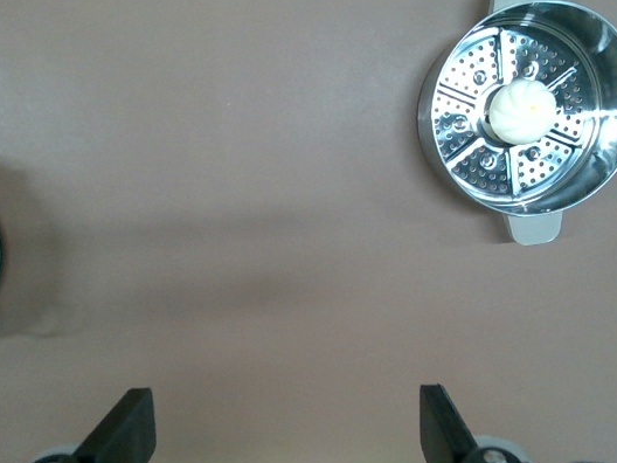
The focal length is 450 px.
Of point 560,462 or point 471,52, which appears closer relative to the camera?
point 471,52

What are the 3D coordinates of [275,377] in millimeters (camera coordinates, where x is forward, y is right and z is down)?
(658, -48, 211)

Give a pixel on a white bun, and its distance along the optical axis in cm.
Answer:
(521,110), 53.1 cm

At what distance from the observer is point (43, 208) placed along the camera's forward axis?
619 millimetres

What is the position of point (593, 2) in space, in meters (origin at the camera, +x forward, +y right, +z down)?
(0.550, 0.356, -0.286)

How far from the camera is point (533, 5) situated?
19.25 inches

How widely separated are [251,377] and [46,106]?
461 mm

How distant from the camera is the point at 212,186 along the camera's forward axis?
60.7 cm

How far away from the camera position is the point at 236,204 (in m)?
0.611

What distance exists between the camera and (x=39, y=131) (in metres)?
0.598

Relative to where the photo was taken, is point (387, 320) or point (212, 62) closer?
point (212, 62)

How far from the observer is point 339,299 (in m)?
0.633

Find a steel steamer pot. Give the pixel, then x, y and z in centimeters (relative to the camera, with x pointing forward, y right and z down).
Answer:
[612, 64], at (51.8, 35.8, -19.6)

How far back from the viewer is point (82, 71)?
0.582 metres

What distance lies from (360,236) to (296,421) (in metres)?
0.294

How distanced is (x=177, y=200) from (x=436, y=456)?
53.7 cm

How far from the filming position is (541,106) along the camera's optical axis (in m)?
0.526

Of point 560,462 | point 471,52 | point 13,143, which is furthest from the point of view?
point 560,462

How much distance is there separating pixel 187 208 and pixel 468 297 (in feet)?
1.331
